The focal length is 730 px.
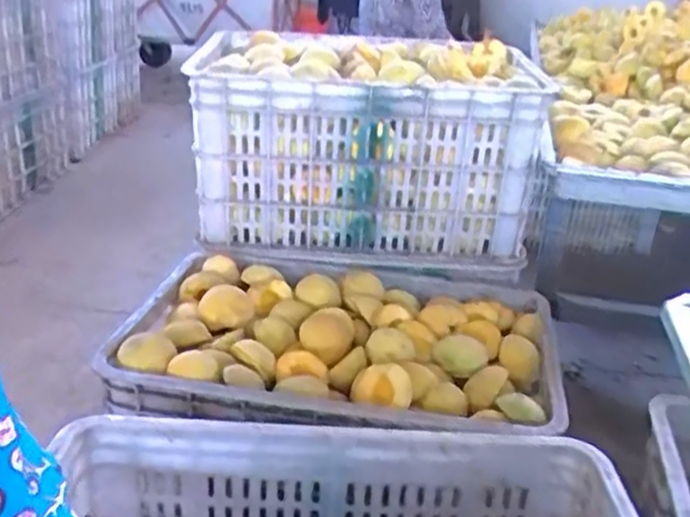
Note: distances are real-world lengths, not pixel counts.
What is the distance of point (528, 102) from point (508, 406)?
1.600 feet

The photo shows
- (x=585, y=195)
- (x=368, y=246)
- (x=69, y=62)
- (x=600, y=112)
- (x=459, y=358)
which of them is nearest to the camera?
(x=459, y=358)

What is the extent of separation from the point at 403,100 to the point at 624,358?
712 millimetres

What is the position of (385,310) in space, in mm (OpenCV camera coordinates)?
(55, 70, 992)

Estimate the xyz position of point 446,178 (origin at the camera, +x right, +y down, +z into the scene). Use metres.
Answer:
(0.151, -0.119, 1.088)

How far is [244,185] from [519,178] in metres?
0.409

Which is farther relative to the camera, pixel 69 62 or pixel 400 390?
pixel 69 62

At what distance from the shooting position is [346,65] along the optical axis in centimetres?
118.4

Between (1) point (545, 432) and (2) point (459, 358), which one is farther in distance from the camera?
(2) point (459, 358)

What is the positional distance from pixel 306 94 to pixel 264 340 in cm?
35.1

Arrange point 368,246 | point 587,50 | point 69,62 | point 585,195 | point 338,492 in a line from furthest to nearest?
point 69,62 > point 587,50 > point 368,246 > point 585,195 > point 338,492

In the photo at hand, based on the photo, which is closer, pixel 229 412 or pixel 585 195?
pixel 229 412

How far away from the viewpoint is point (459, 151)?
3.557 ft

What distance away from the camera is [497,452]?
733mm

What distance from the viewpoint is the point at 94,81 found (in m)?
2.466

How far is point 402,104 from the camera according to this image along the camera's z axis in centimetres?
103.2

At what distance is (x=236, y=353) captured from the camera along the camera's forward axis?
0.870 m

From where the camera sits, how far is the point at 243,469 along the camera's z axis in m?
0.732

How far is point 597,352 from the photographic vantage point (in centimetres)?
141.1

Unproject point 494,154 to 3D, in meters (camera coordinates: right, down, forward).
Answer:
(0.221, -0.154, 1.079)

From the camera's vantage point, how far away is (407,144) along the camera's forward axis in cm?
106.2
